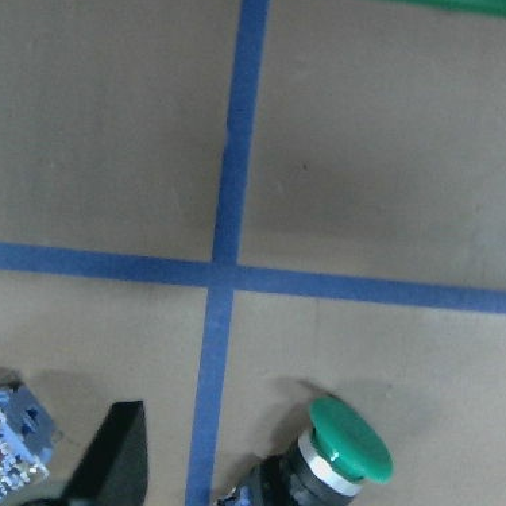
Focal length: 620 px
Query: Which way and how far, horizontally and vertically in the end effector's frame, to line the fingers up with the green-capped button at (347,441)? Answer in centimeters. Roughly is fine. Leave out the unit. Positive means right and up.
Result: [1, -4]
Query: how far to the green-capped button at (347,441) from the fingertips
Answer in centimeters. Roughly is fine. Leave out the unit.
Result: 7
